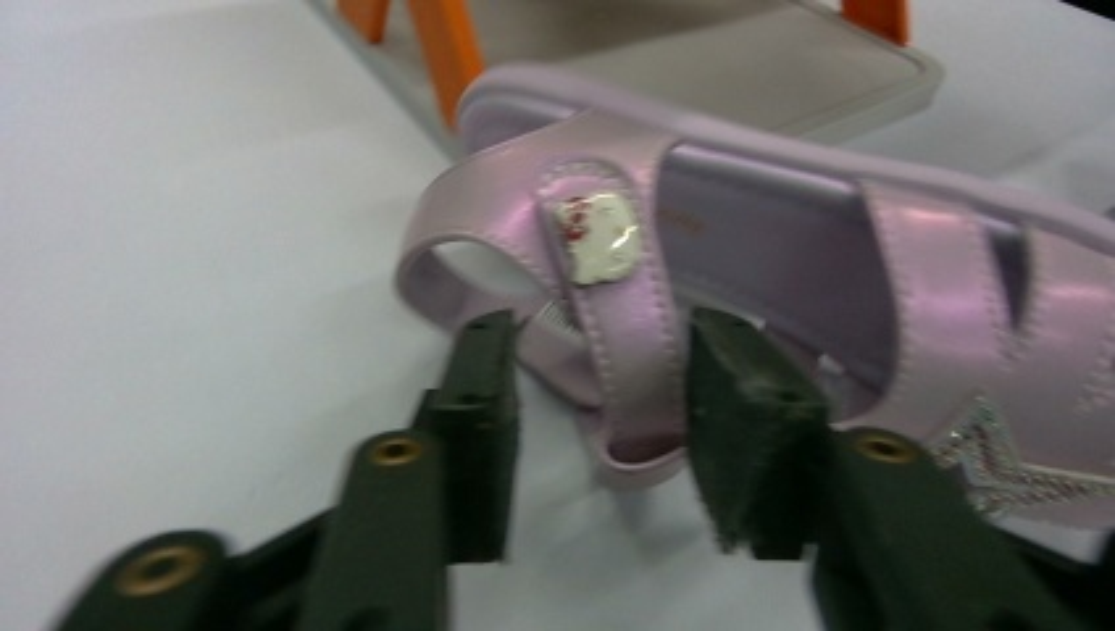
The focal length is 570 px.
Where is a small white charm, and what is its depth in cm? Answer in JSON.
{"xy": [598, 222], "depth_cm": 8.9}
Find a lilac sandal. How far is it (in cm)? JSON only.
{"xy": [924, 277], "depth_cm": 10.1}
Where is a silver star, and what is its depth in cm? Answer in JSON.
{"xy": [1050, 487], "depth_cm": 9.4}
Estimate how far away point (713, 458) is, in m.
0.085
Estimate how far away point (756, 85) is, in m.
0.256
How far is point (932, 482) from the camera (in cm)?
6.2
